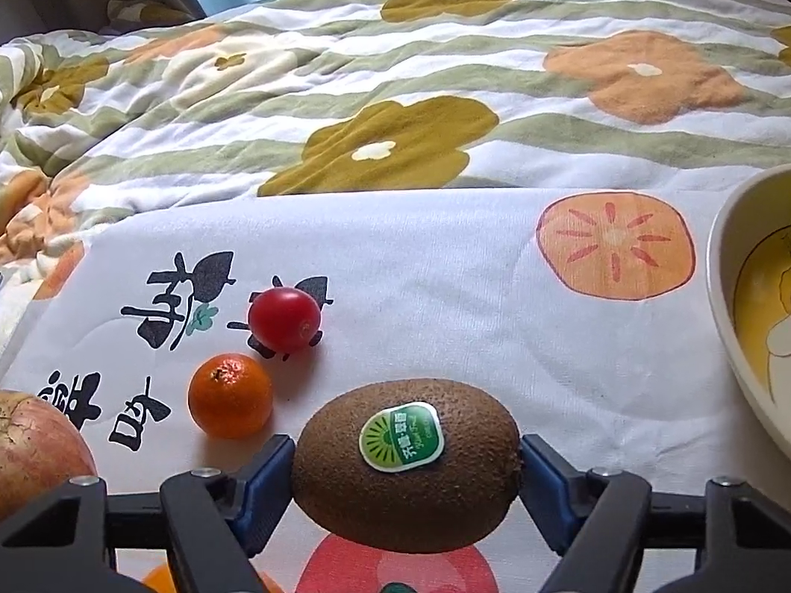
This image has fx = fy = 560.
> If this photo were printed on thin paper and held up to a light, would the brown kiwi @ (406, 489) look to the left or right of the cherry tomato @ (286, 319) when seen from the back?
Left
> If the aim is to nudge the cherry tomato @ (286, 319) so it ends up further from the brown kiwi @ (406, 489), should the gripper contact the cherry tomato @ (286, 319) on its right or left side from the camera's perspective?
Right
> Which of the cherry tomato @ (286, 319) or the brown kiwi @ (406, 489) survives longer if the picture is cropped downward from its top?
The brown kiwi
